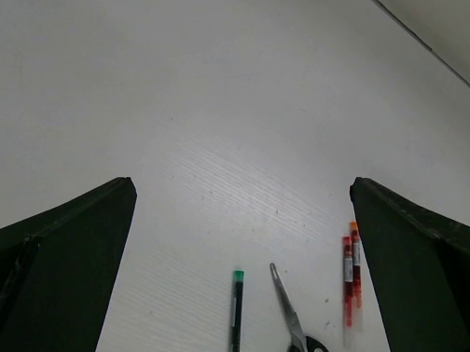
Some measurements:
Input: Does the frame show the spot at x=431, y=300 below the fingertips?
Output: Yes.
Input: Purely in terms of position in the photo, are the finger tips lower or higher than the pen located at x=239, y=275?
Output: In the photo, the finger tips appear higher than the pen located at x=239, y=275.
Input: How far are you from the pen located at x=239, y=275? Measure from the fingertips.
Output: 29.3 cm away.
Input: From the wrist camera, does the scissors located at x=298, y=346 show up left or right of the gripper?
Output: I'm going with right.
